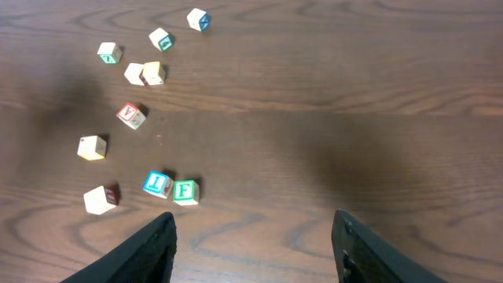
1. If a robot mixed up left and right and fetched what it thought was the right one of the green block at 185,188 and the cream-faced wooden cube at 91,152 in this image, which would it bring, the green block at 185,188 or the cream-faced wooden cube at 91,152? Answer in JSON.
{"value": "the cream-faced wooden cube"}
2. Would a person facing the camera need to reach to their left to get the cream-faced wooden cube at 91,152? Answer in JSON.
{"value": "no"}
